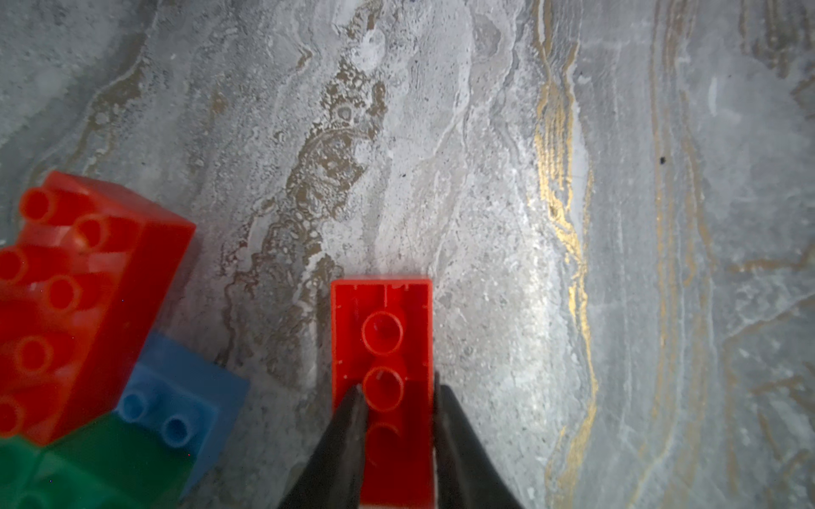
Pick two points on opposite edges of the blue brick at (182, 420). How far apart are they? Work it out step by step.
Actual size ≈ 3.7 cm
Opposite edges: (124, 390), (224, 442)
Size in the image = √((224 - 124)² + (442 - 390)²) = 113 px
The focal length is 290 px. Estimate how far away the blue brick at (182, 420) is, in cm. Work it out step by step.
Distance from the camera = focal length × actual size / size in the image = 290 × 3.7 / 113 = 9.5 cm
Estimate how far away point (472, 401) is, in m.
0.109
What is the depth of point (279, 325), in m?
0.112
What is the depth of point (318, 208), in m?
0.113
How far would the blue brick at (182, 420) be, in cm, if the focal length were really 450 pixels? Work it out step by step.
Distance from the camera = focal length × actual size / size in the image = 450 × 3.7 / 113 = 14.7 cm
